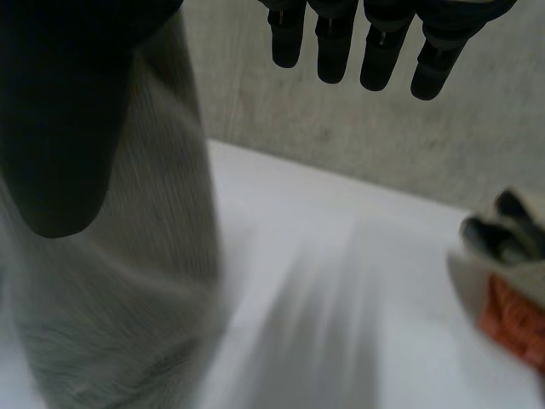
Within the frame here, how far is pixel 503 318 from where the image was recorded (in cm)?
29.3

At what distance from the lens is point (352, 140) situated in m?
0.672

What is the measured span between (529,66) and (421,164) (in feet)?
0.725

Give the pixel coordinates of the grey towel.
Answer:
[128,290]

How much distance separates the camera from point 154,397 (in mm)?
204

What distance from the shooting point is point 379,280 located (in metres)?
0.360

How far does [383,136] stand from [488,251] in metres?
0.360

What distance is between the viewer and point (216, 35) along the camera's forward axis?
688 mm

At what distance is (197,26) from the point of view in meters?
0.695

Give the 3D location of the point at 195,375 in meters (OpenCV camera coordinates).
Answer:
(-0.049, 0.116, 0.222)

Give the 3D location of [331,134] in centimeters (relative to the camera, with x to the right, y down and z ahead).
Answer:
(12.6, -13.7, 68.1)

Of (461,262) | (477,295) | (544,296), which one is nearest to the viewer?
(544,296)

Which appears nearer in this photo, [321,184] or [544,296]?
[544,296]

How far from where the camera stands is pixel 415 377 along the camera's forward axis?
25.1 centimetres

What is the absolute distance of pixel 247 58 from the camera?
685 mm

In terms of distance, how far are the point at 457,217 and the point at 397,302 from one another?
13.51 inches

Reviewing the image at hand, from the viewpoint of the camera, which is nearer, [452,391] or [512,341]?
[452,391]

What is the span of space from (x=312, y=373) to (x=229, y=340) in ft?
0.213
